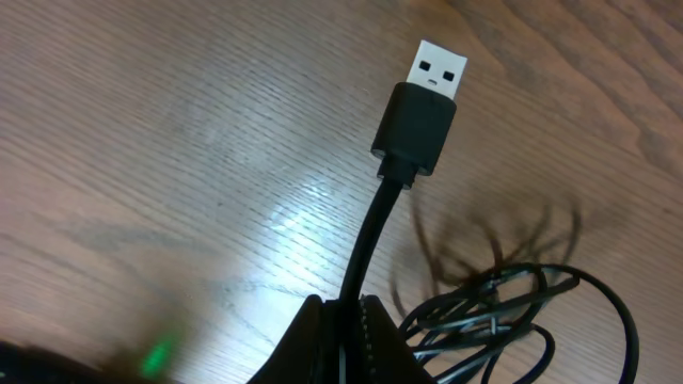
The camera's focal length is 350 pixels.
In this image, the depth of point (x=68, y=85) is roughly 19.2cm.
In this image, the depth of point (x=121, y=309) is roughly 27.4cm.
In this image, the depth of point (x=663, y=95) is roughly 16.9cm.
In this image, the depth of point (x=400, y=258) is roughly 22.8cm.
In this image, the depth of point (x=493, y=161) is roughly 19.2cm.
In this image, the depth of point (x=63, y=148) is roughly 21.0cm.
